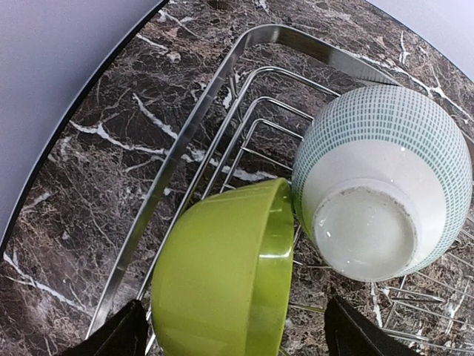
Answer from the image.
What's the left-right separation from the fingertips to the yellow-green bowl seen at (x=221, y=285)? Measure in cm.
0.5 centimeters left.
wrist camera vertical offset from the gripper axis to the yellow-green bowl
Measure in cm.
2.9 centimeters up.
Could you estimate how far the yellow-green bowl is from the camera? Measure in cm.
7.1 centimeters.
